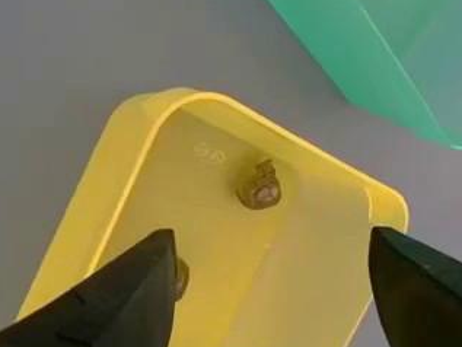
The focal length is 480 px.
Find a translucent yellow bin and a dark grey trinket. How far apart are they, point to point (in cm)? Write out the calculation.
Translucent yellow bin: pixel (200, 267), depth: about 23.8 cm
Dark grey trinket: pixel (260, 187), depth: about 22.4 cm
Gap in the image plane: about 5.0 cm
Depth gap = 23.8 - 22.4 = 1.4 cm
Distance = sqrt(gap in the image plane^2 + depth gap^2) = sqrt(5.0^2 + 1.4^2) = 5.2 cm
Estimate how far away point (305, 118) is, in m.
0.24
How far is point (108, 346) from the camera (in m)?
0.07
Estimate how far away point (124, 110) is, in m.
0.19
